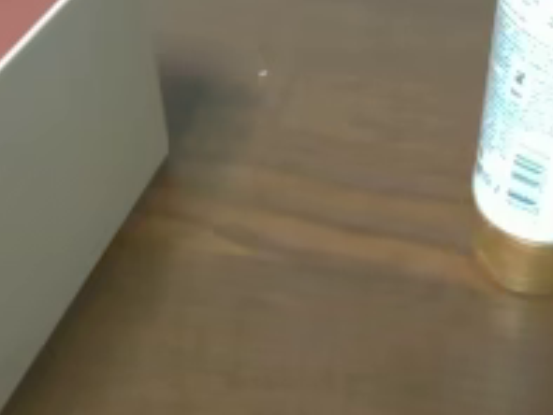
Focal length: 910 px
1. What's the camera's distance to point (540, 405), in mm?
274 mm.
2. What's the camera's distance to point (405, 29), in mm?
455 mm.
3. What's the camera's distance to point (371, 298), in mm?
314 mm.
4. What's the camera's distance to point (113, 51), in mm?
320 mm.
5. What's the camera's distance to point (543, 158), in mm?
279 mm.
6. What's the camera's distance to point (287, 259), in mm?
331 mm.
